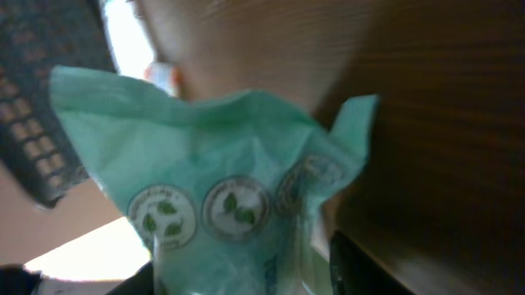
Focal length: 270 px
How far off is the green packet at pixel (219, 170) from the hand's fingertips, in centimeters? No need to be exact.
About 4 cm.
